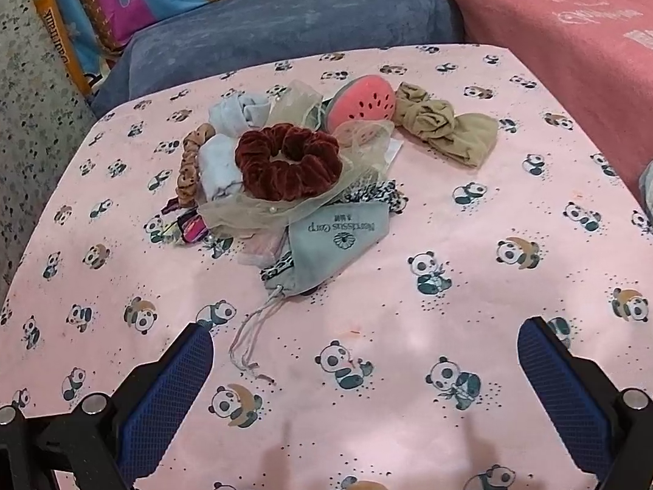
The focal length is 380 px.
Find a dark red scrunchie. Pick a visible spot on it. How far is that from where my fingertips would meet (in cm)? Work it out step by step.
Where the fingertips would meet: at (361, 310), depth: about 13.1 cm
Dark red scrunchie: at (312, 167), depth: about 27.0 cm
Ahead = object depth - fingertip depth = 27.0 - 13.1 = 13.9 cm
Right of the fingertips: about -3.6 cm
Down from the fingertips: about -6.8 cm
Total distance = sqrt(ahead^2 + right^2 + down^2) = sqrt(13.9^2 + (-3.6)^2 + (-6.8)^2) = 15.9 cm
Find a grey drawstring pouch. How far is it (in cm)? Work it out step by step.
Pixel: (332, 236)
Edges: (264, 282), (383, 201)
Size in the image = sqrt((383 - 264)^2 + (282 - 201)^2) = 144 px
Actual size: about 10.8 cm
Depth = focal length * actual size / size in the image = 380 * 10.8 / 144 = 28.5 cm
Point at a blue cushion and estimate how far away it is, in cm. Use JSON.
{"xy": [338, 11], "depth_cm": 69.3}
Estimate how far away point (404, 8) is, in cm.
71.3
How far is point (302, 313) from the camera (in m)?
0.253
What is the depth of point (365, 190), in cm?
29.2
